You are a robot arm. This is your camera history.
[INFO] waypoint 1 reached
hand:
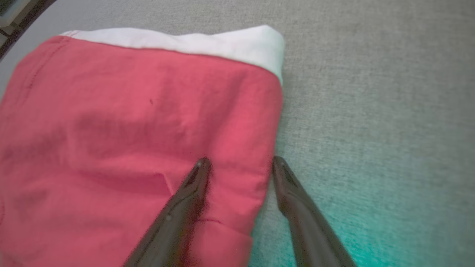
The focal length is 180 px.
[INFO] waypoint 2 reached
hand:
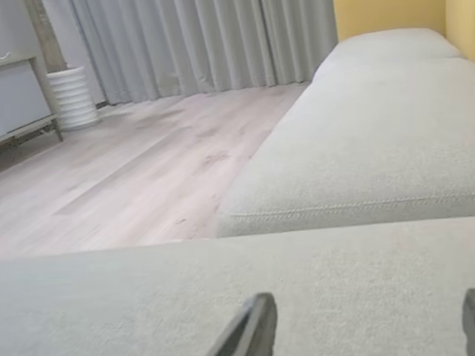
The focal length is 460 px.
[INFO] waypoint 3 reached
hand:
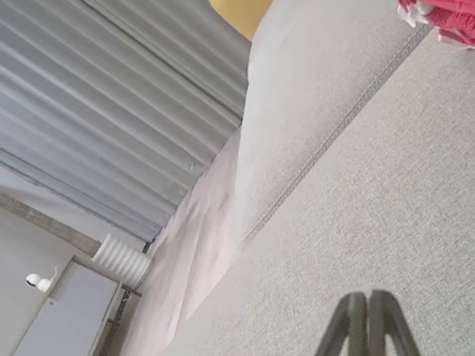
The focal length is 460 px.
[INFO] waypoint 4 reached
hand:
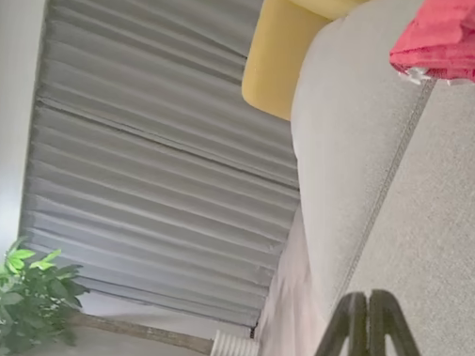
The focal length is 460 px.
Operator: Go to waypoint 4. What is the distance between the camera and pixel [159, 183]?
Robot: 411 cm
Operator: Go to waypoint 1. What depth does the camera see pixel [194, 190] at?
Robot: 8 cm
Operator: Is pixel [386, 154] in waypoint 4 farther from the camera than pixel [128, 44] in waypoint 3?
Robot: no
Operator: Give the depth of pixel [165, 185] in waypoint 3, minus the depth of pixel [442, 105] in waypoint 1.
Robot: 420 cm
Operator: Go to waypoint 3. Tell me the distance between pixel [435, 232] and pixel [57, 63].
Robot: 407 cm
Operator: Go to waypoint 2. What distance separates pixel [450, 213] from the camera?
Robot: 57 cm
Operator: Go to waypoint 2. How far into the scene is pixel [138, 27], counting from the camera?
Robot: 409 cm
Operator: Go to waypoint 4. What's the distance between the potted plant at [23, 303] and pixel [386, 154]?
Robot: 332 cm
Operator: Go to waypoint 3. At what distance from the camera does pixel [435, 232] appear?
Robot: 21 cm
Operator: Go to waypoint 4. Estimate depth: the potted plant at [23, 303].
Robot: 338 cm
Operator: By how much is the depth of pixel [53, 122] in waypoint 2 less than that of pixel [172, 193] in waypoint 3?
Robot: 103 cm
